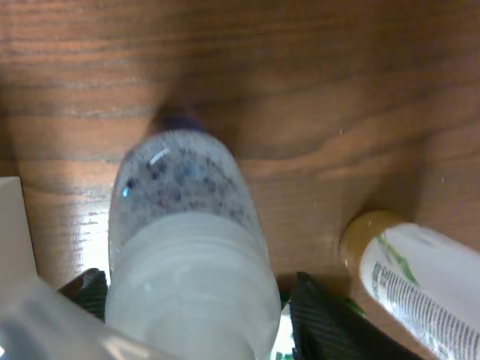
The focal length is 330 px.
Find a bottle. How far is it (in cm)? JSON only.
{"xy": [445, 289], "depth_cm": 13.3}
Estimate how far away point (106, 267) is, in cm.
20.2
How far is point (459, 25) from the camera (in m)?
0.18
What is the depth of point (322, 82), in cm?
18.5
